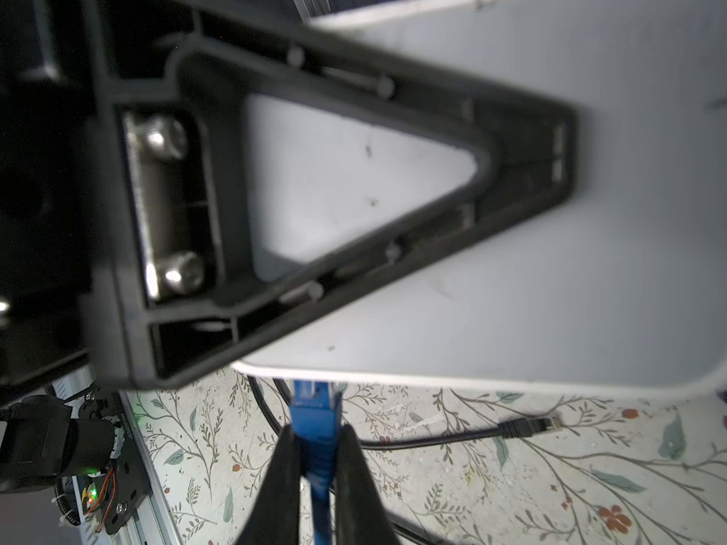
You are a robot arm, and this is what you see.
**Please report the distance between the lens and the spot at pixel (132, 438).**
Maybe 0.390 m.

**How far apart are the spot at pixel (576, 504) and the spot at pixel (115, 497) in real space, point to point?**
~0.494 m

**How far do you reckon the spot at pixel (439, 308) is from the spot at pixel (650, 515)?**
Roughly 0.289 m in a straight line.

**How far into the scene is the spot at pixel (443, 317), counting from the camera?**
Looks like 0.065 m.

